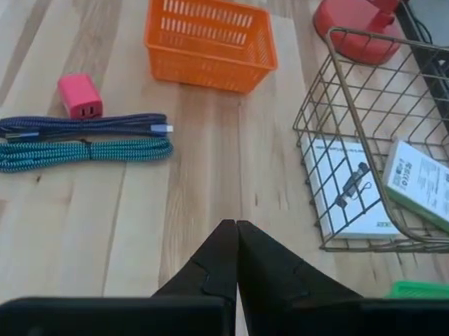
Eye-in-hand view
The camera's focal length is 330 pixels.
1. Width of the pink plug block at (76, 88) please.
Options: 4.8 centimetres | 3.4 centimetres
3.4 centimetres
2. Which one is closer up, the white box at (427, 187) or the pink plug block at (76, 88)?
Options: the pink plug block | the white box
the pink plug block
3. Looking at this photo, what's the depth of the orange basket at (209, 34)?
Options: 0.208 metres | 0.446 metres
0.446 metres
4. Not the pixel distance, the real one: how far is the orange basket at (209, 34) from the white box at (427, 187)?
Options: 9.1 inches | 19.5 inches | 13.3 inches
13.3 inches
